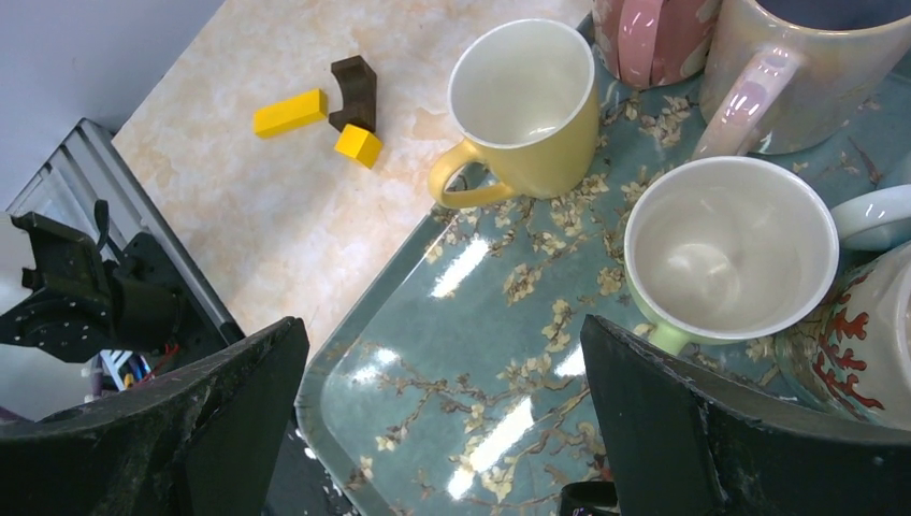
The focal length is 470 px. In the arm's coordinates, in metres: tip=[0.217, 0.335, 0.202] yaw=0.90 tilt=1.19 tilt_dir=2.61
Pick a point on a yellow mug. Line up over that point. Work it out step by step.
Yellow mug: at (523, 97)
Going straight down, the gripper lands at: (535, 366)
Gap right in the image ≈ 0.010 m (as if seen from straight overhead; perspective puts the point's pixel left of the landing spot)
Gap up in the image ≈ 0.168 m
Image right, in the arm's axes = (cos(yaw), sin(yaw)) = (cos(0.90), sin(0.90)) = (0.622, 0.783)
Image up, in the arm's axes = (-sin(yaw), cos(yaw)) = (-0.783, 0.622)
Move = gap right × image right + gap up × image up = 0.010 × (0.622, 0.783) + 0.168 × (-0.783, 0.622) = (-0.125, 0.112) m
Goal = tip + move = (0.217, 0.335) + (-0.125, 0.112) = (0.092, 0.447) m
Distance to move = √((-0.125)² + 0.112²) = 0.168 m
Lined up to begin with (within 0.02 m)? 0.168 ≥ 0.02, so no
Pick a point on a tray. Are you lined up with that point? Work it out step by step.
Tray: at (447, 411)
Going straight down, the gripper lands at: (535, 366)
Gap right in the image ≈ -0.064 m
Gap up in the image ≈ -0.029 m
Image right, in the arm's axes = (cos(yaw), sin(yaw)) = (cos(0.90), sin(0.90)) = (0.622, 0.783)
Image up, in the arm's axes = (-sin(yaw), cos(yaw)) = (-0.783, 0.622)
Move = gap right × image right + gap up × image up = -0.064 × (0.622, 0.783) + (-0.029) × (-0.783, 0.622) = (-0.017, -0.068) m
Goal = tip + move = (0.217, 0.335) + (-0.017, -0.068) = (0.200, 0.267) m
Distance to move = √((-0.017)² + (-0.068)²) = 0.070 m
Lined up (within 0.02 m)? 0.070 ≥ 0.02, so no
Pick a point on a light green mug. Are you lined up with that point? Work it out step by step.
Light green mug: at (732, 237)
Going straight down, the gripper lands at: (535, 366)
Gap right in the image ≈ 0.122 m
Gap up in the image ≈ 0.068 m
Image right, in the arm's axes = (cos(yaw), sin(yaw)) = (cos(0.90), sin(0.90)) = (0.622, 0.783)
Image up, in the arm's axes = (-sin(yaw), cos(yaw)) = (-0.783, 0.622)
Move = gap right × image right + gap up × image up = 0.122 × (0.622, 0.783) + 0.068 × (-0.783, 0.622) = (0.023, 0.138) m
Goal = tip + move = (0.217, 0.335) + (0.023, 0.138) = (0.240, 0.473) m
Distance to move = √(0.023² + 0.138²) = 0.140 m
Lined up (within 0.02 m)? 0.140 ≥ 0.02, so no
